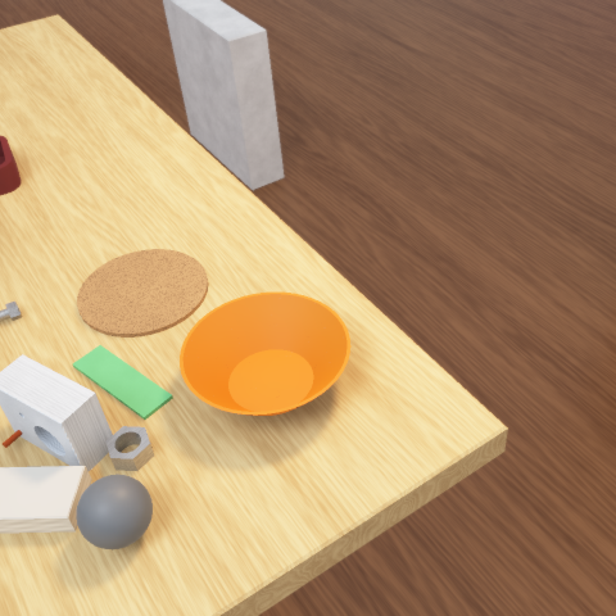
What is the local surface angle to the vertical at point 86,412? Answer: 0°
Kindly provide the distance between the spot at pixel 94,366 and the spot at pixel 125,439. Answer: 3.2 inches
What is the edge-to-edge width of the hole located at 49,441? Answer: 1.0 inches
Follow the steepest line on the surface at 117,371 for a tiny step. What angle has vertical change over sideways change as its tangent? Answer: 0°
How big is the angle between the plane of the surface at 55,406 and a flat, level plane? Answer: 0°
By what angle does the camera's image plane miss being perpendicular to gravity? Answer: 48°
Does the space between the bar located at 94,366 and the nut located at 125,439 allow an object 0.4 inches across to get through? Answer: yes
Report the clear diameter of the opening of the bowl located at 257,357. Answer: 4.4 inches
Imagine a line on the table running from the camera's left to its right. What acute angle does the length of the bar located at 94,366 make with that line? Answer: 42°
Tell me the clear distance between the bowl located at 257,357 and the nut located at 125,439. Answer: 1.6 inches
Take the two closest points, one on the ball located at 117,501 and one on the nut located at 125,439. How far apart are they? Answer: 0.9 inches
